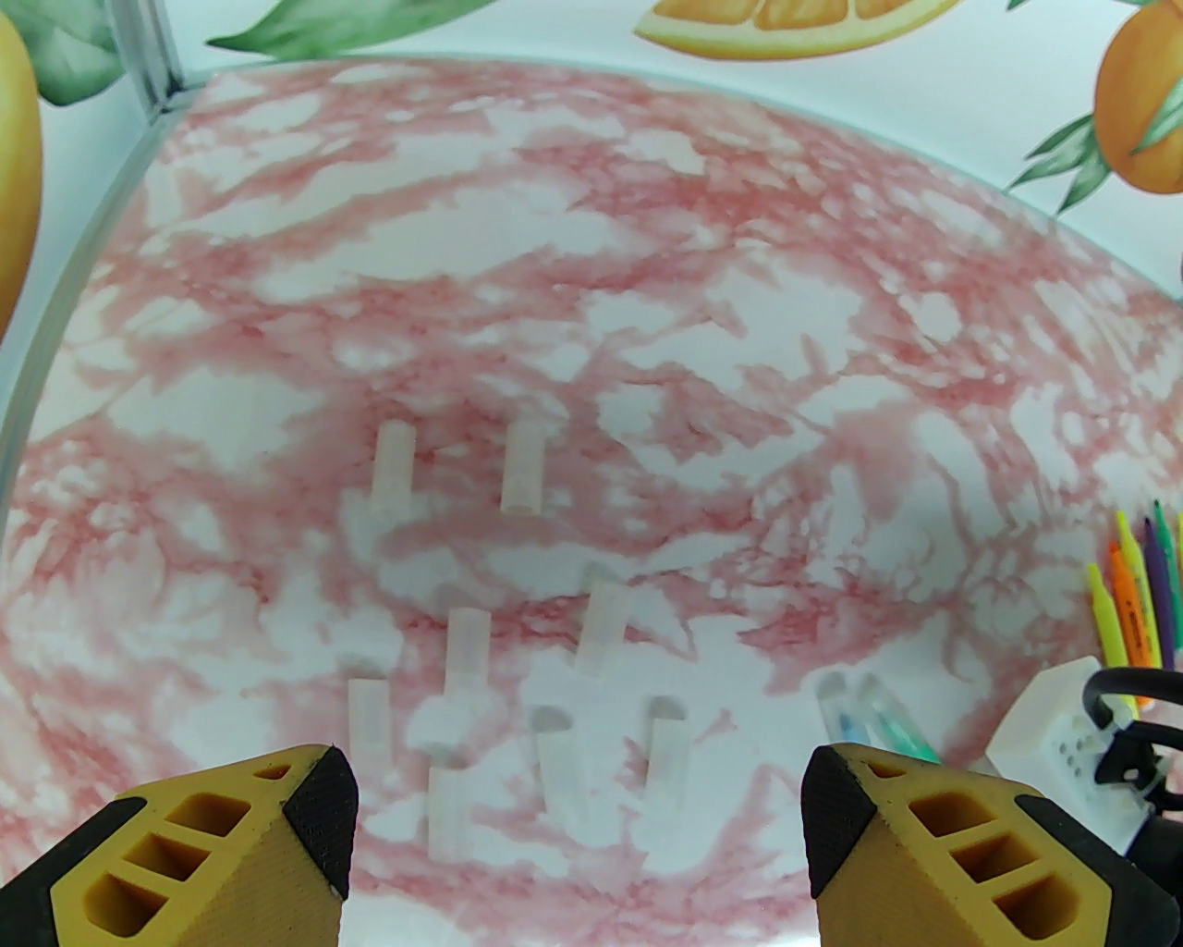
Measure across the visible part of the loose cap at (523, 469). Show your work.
Physical size ≈ 3.9 cm
Opposite edges: (521, 512), (527, 418)
Apparent size = sqrt((527 - 521)^2 + (512 - 418)^2) = 94 px
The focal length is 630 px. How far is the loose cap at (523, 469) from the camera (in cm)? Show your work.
Depth = focal length * physical size / apparent size = 630 * 3.9 / 94 = 26.1 cm
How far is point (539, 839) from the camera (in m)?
0.202
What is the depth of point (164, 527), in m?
0.219
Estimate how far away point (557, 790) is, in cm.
21.0
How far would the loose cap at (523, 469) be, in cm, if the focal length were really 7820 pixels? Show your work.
Depth = focal length * physical size / apparent size = 7820 * 3.9 / 94 = 324.4 cm
